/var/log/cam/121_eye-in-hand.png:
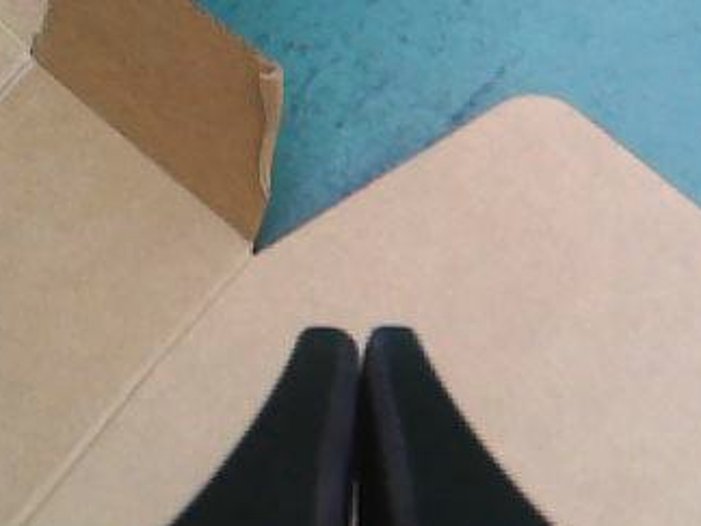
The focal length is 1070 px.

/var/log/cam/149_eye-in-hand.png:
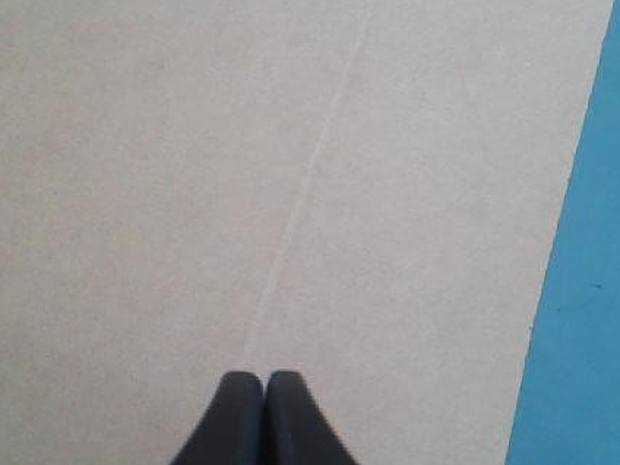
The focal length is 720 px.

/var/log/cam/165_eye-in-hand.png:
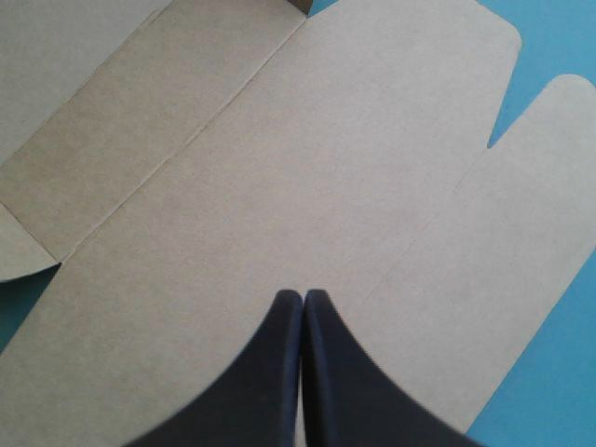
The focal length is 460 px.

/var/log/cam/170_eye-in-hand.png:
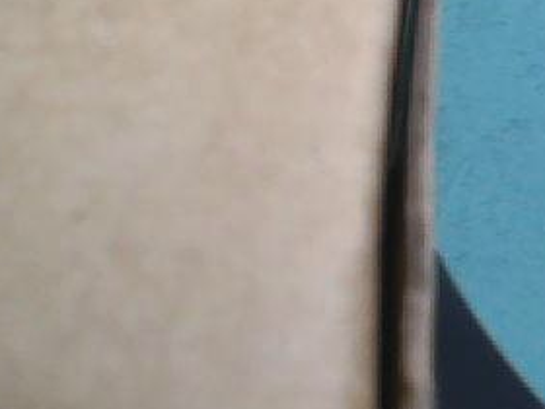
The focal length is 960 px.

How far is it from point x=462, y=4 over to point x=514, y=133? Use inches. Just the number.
1.8
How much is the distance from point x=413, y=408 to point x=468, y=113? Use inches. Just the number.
8.3
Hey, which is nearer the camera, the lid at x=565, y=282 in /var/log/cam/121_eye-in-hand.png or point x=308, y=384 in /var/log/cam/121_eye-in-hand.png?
point x=308, y=384 in /var/log/cam/121_eye-in-hand.png
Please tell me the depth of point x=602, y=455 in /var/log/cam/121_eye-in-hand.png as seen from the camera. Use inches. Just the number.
13.2
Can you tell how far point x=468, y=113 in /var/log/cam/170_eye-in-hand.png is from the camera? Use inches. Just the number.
11.3
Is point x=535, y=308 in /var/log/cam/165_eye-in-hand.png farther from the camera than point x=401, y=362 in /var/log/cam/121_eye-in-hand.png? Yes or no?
yes
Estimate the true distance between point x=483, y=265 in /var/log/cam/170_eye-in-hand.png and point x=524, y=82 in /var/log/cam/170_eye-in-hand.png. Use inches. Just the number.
2.3
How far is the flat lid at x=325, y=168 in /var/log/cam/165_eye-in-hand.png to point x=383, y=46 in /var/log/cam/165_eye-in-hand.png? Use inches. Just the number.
6.6
